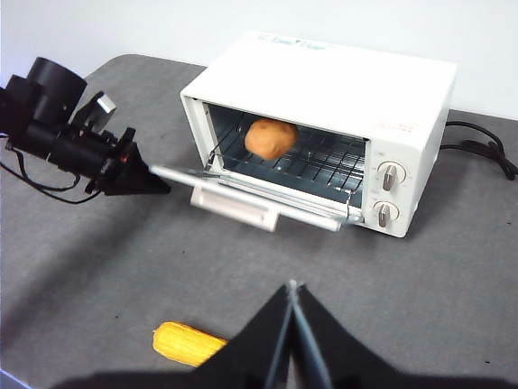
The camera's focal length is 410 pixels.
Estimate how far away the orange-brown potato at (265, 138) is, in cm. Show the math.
Actual size ~ 6.9 cm
Edges: (247, 133), (292, 145)
Size in pixels = sqrt((292 - 247)**2 + (145 - 133)**2) = 47 px
Distance from the camera = focal length * actual size / size in pixels = 410 * 6.9 / 47 = 60.2 cm
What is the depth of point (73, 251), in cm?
67.3
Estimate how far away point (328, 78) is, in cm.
60.1
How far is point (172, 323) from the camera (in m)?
0.535
